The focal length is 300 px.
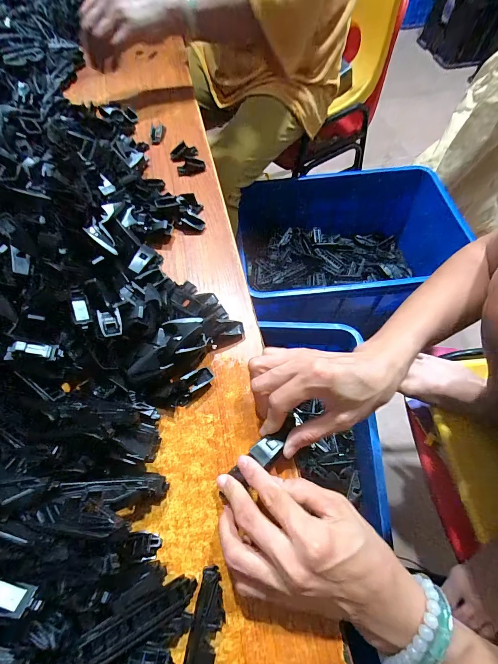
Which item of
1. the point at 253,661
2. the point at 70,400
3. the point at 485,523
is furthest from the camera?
the point at 485,523

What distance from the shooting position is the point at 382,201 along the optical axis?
0.989 m

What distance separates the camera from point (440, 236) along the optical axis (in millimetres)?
1073

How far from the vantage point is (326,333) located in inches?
26.52

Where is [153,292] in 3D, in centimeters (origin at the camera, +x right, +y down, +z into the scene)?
(-10.1, -3.9, 31.3)

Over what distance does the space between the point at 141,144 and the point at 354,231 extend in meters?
0.766

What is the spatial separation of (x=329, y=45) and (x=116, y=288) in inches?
30.69

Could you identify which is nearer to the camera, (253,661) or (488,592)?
(253,661)

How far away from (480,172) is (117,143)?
100.1cm

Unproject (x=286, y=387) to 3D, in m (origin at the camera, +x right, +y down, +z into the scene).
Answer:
(0.028, 0.044, 0.231)

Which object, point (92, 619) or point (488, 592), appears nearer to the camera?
point (92, 619)

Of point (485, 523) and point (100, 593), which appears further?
point (485, 523)

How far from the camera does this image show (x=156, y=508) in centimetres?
23.7

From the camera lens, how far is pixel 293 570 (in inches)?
6.86

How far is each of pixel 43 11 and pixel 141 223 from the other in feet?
2.244

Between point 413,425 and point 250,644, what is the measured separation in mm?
475

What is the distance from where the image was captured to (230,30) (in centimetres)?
54.5

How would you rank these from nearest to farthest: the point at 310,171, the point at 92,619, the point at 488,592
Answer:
the point at 92,619, the point at 488,592, the point at 310,171

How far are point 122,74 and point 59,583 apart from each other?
73.7 cm

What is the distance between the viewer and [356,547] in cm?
18.5

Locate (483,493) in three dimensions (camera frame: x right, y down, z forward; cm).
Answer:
(31.9, 22.4, 41.1)

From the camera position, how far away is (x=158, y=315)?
306 mm

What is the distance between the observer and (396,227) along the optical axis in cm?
105.1
